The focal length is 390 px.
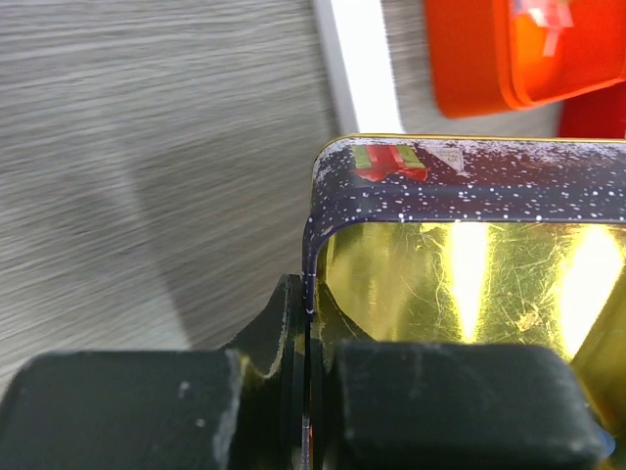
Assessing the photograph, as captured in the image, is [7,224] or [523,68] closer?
[7,224]

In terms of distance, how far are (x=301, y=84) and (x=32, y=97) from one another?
0.126 metres

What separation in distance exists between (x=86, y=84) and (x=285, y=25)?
10.4 centimetres

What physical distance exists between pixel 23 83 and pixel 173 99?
56 millimetres

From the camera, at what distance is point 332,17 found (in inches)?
7.95

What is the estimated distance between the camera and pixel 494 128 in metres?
0.323

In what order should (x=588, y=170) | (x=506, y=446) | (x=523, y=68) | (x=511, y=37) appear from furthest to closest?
(x=523, y=68)
(x=511, y=37)
(x=588, y=170)
(x=506, y=446)

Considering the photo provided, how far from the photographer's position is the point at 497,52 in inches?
9.01

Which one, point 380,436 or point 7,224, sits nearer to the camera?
point 380,436

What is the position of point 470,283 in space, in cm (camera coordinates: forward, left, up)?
(16.1, -6.6, -2.0)

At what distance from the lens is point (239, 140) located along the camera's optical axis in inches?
7.73

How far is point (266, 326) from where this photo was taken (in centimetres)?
9.3

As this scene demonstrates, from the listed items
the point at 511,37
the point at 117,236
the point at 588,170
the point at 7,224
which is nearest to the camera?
the point at 588,170

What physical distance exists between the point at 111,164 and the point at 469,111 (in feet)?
0.745

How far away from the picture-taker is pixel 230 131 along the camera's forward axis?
19.3cm

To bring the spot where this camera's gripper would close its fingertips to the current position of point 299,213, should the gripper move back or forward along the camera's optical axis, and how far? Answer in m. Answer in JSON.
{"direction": "forward", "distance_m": 0.073}

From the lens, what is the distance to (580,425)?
30 millimetres

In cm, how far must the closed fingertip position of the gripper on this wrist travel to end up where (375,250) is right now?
3.1

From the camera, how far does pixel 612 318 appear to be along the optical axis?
0.556ft

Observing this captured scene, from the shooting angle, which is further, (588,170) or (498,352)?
(588,170)

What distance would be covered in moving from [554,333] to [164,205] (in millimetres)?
188

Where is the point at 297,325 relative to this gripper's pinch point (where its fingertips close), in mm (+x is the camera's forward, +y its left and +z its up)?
(-47, 1, -5)

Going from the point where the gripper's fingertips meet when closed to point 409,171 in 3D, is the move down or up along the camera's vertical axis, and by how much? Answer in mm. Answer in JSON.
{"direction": "up", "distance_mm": 36}

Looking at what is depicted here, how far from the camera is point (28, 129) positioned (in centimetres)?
14.7

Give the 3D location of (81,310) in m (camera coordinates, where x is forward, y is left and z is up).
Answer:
(0.166, 0.101, -0.032)

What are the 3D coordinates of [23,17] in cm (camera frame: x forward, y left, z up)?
(14.2, 10.8, 8.2)

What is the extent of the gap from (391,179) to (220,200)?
0.383 ft
